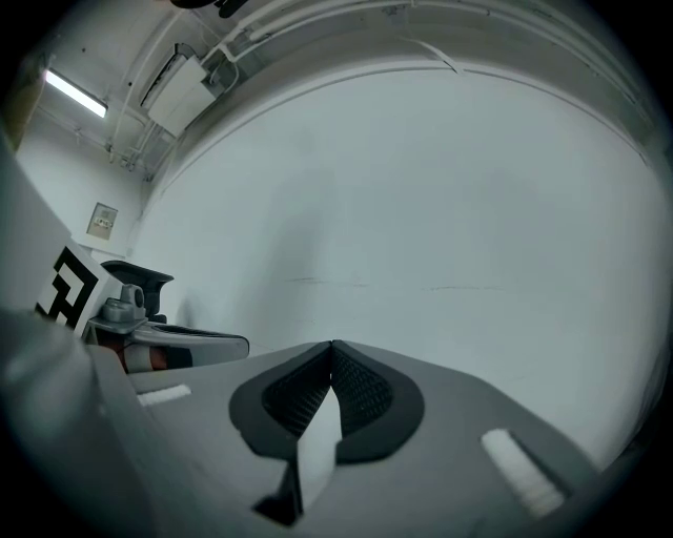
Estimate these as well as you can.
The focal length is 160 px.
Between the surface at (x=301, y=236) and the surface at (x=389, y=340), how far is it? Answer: approx 30.4 centimeters
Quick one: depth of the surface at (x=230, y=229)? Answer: I'd say 49.3 centimeters.
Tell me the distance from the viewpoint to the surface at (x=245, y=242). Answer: About 45.3 centimeters.
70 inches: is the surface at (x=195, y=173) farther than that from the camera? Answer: no
